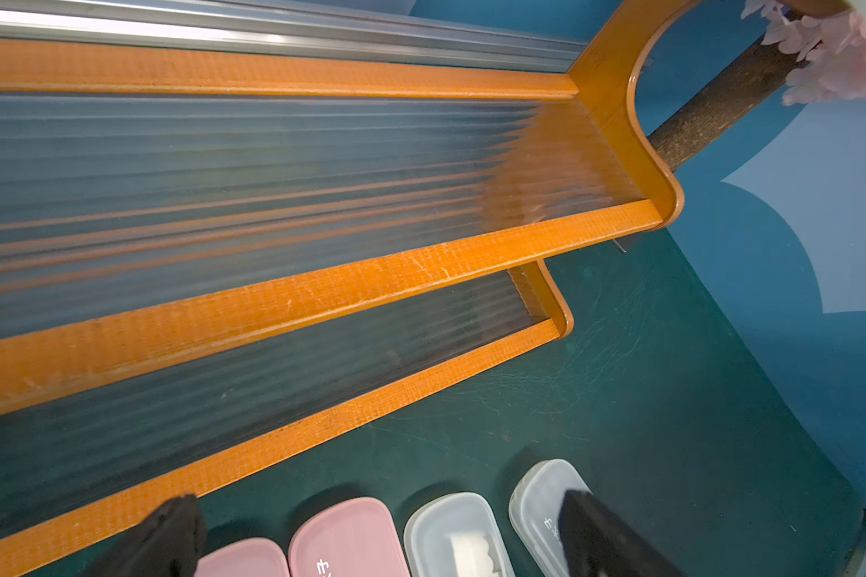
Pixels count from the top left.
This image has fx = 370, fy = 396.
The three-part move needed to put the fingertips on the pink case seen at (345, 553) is 0.024 m to the left, 0.171 m down and 0.084 m forward.
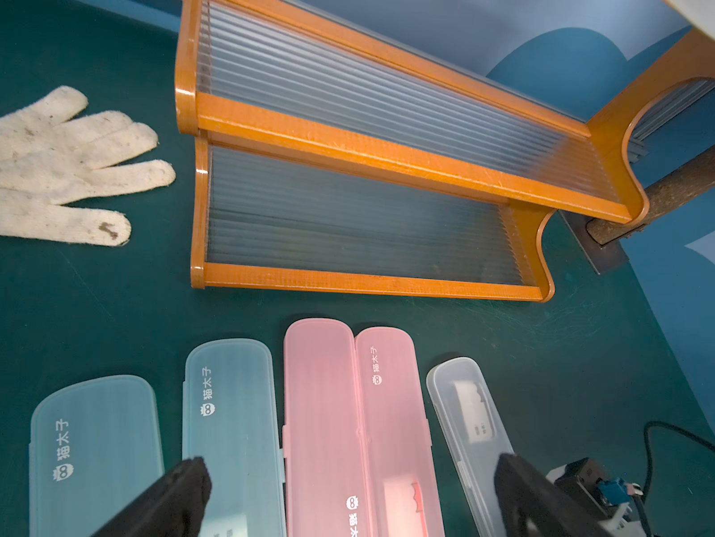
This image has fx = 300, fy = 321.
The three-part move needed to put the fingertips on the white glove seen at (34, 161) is 0.289 m to the left, 0.063 m up and 0.231 m forward.
